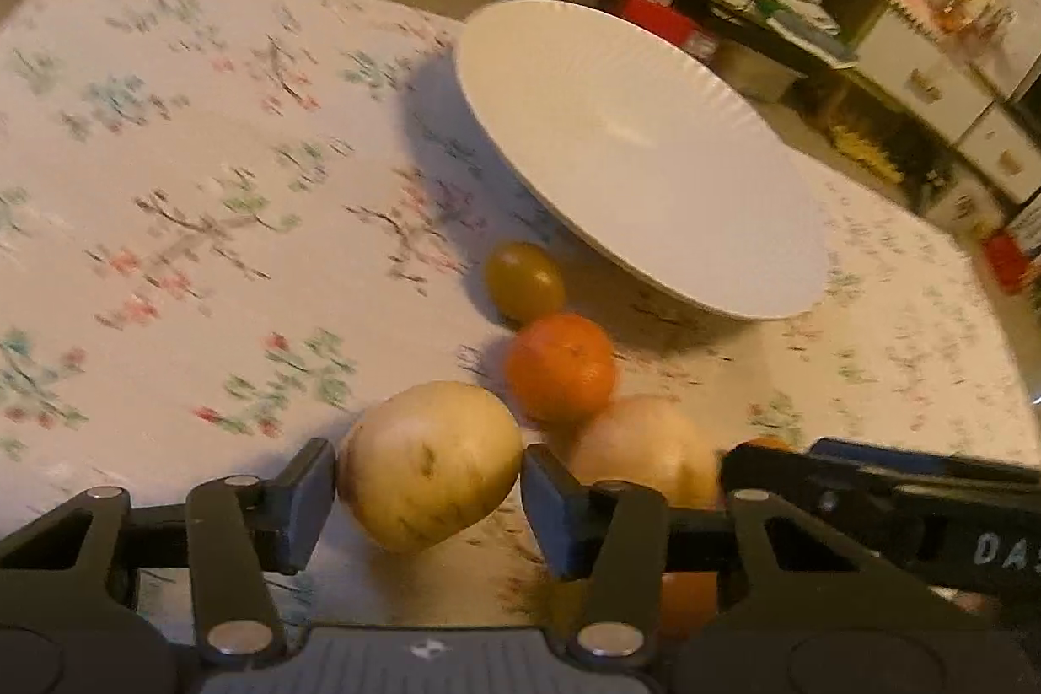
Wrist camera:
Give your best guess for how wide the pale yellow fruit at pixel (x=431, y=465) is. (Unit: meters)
~0.044 m.
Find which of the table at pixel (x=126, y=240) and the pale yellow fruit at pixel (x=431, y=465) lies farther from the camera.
The table.
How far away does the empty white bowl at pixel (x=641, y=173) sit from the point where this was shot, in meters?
~0.315 m.
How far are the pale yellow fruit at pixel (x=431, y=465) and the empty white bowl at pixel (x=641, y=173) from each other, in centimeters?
~24.0 cm.
